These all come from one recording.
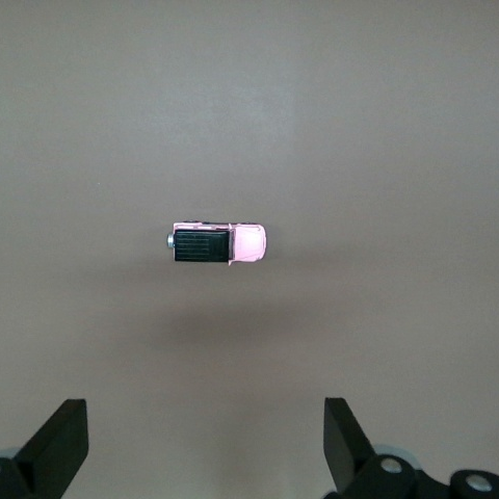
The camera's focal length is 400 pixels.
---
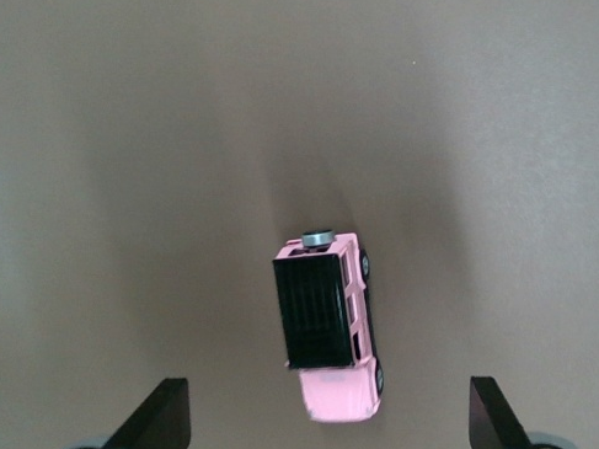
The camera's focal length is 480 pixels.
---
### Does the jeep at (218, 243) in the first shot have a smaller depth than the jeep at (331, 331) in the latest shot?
no

